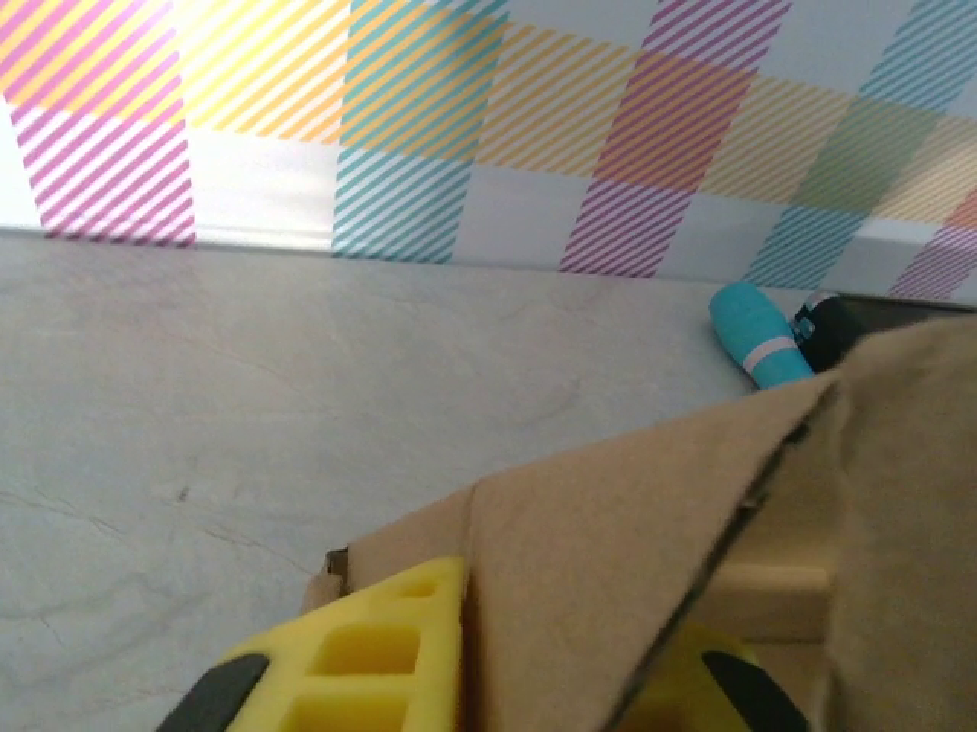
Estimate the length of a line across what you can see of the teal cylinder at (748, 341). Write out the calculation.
Actual size ≈ 4.5 cm
Edges: (725, 353), (786, 322)
Apparent size = √((786 - 725)² + (353 - 322)²) = 68 px
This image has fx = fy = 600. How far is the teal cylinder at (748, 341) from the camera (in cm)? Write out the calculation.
Distance from the camera = focal length × actual size / apparent size = 600 × 4.5 / 68 = 39.7 cm
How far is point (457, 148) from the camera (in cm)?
38.9
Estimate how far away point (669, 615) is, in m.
0.051
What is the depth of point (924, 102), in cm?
43.5
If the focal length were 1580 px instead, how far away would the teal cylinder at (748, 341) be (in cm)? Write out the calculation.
Distance from the camera = focal length × actual size / apparent size = 1580 × 4.5 / 68 = 104.6 cm
